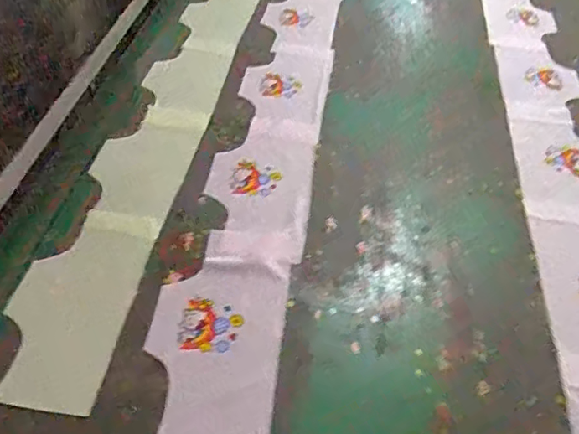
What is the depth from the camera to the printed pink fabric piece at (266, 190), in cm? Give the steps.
Edges: (257, 132), (257, 260)
Physical size across the view: about 21.0 cm
Size in the image = 260 - 132 = 128 px
Focal length: about 520 px
Depth = focal length * physical size / size in the image = 520 * 21.0 / 128 = 85.3 cm
